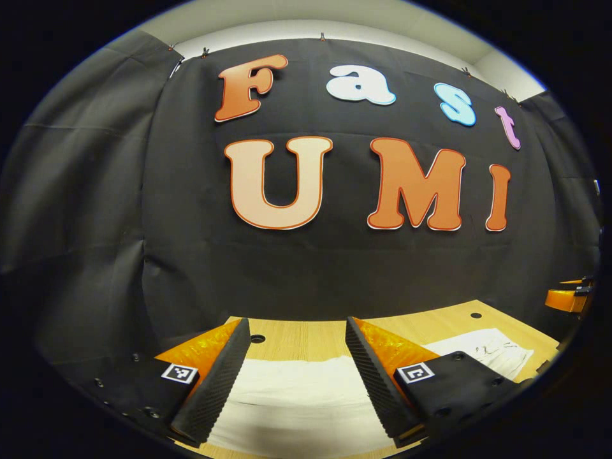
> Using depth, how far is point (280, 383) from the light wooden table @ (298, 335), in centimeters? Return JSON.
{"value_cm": 27.1}
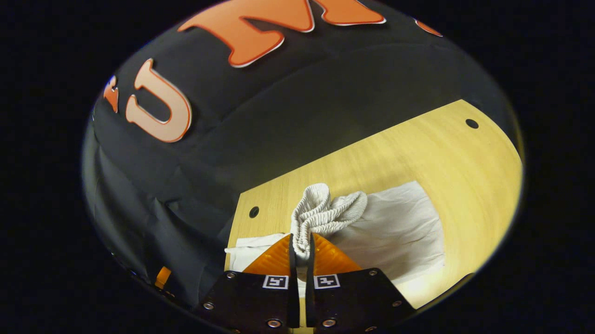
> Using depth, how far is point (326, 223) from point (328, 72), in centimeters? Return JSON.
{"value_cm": 29.0}
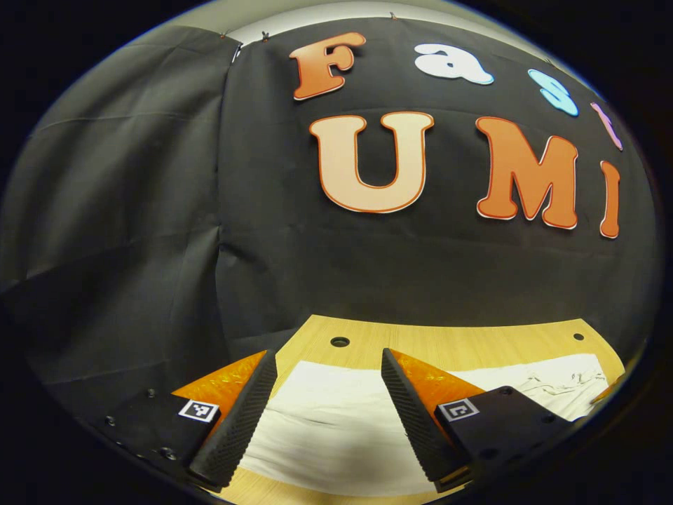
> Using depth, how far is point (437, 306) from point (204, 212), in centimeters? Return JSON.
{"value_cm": 77.6}
